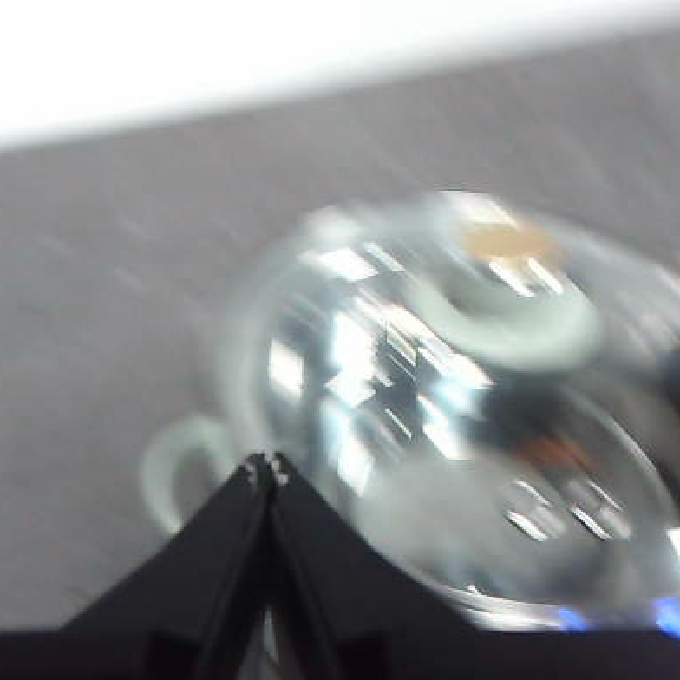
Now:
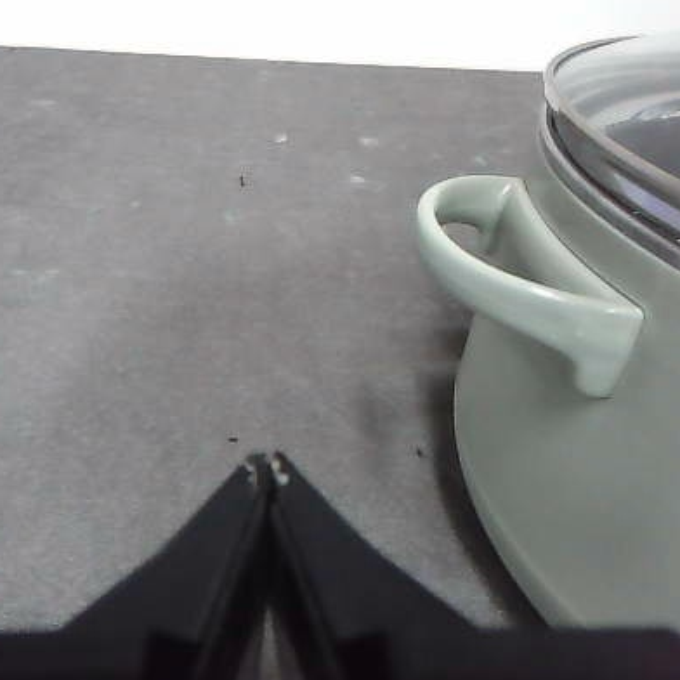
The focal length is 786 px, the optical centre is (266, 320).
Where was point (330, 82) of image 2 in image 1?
[98, 162]
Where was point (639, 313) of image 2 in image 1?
hidden
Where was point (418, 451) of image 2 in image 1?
hidden
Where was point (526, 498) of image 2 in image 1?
hidden
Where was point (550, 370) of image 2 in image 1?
hidden
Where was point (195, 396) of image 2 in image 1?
[36, 559]
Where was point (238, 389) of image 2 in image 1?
[69, 542]
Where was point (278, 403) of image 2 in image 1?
[101, 546]
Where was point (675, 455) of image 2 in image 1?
hidden
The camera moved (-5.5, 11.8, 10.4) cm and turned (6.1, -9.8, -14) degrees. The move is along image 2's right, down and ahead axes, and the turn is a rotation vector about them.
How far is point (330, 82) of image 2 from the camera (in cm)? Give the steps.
Same point in image 1: (98, 162)
Lens distortion: small
Corrected for the turn = (98, 162) rotated by (-6.1, 9.8, 14) degrees = (267, 230)
Parallax in y = 230 - 82 = 148 px
Pixels from centre = 230 - 320 = -90 px
Depth = (focal length × move down - pixels from centre × move ahead) / parallax = (786 × 11.8 - (-90) × 10.4) / 148 = (9274.8 - (-936)) / 148 = 10210.8 / 148 = 69.0 cm
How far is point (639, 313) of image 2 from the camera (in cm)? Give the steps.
Same point in image 1: hidden, so can't triangulate
Depth by eye ≈ 17.3 cm
